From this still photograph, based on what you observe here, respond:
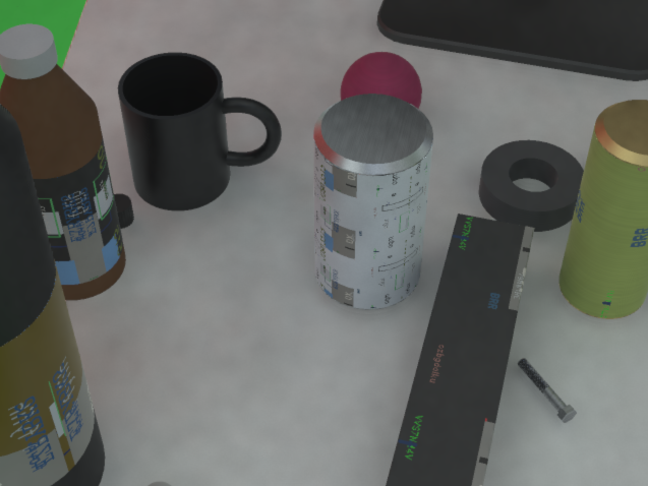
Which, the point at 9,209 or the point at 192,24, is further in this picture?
the point at 192,24

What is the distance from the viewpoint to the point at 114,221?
679 millimetres

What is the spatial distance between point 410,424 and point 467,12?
0.402 meters

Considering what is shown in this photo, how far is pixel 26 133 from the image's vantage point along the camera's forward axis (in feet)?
1.969

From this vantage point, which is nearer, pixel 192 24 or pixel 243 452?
pixel 243 452

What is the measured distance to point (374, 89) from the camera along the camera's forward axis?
0.757 m

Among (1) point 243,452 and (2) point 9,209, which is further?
(1) point 243,452

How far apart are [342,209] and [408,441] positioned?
5.24 inches

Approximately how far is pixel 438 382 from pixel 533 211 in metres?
0.163

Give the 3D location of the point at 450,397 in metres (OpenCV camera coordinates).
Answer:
(0.067, 0.082, 0.603)

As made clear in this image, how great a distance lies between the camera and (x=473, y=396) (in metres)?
0.603

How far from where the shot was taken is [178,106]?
2.499ft

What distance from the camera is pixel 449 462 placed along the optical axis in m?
0.576

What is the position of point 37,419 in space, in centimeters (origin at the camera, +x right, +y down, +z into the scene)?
(-13.4, 8.2, 52.3)

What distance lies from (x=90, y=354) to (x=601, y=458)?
29.9 cm

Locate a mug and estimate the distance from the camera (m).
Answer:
(187,142), 0.705 m

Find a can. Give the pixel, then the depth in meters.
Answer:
(625, 206), 0.611 meters

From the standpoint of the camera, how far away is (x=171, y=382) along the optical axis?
653 mm

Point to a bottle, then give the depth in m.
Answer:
(63,161), 0.612 m

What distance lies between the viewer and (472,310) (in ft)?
2.109
